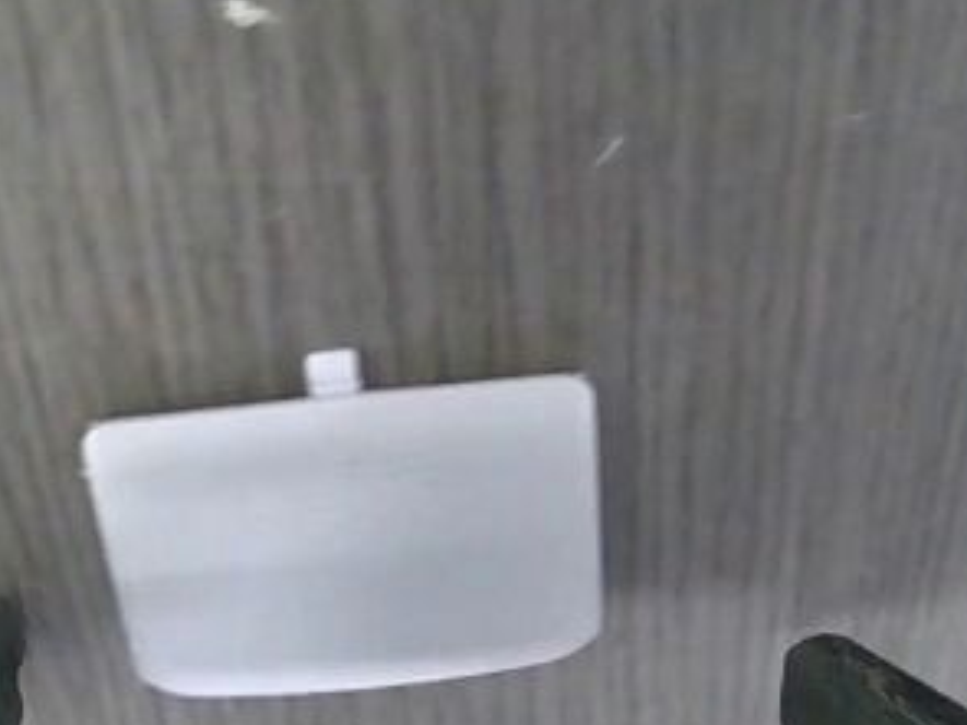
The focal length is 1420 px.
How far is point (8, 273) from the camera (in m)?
0.128
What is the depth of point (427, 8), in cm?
11.6
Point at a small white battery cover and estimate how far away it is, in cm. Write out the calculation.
Pixel: (345, 533)
Edge pixels: (101, 537), (601, 502)
Apparent size = √((601 - 101)² + (537 - 502)²) = 501 px
Actual size ≈ 5.1 cm
Distance from the camera = focal length × actual size / apparent size = 1420 × 5.1 / 501 = 14.5 cm
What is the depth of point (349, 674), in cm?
15.7
